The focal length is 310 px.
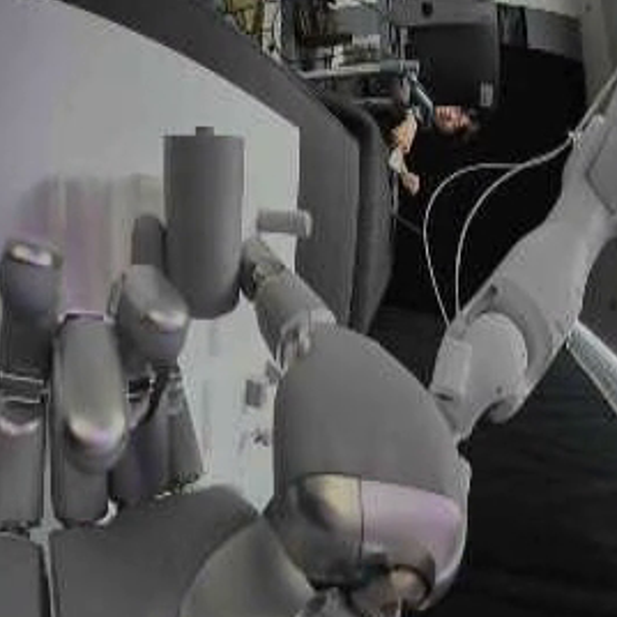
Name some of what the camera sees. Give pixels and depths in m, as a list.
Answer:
- grey cylindrical peg (206,215): 0.107 m

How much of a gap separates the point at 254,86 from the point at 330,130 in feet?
0.782

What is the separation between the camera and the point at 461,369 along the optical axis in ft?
1.026

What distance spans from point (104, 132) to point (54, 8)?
5.5 centimetres

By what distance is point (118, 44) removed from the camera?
112mm

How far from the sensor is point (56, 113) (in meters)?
0.088

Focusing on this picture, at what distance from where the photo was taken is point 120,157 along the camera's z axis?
124mm

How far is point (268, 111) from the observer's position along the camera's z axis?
260 millimetres

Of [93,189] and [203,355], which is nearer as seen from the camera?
[93,189]

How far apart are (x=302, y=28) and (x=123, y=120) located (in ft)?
3.659

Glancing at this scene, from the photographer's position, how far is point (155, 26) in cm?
13.2

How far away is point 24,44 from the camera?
6.8 centimetres

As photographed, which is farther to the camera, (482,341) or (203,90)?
(482,341)

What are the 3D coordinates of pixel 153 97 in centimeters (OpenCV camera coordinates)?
(-7.8, -9.4, 13.8)

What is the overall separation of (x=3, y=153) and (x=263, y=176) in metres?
0.207

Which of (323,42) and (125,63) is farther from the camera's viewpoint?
(323,42)

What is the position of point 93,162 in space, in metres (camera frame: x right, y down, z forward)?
(-0.094, -0.055, 0.110)

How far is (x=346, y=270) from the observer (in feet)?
2.128
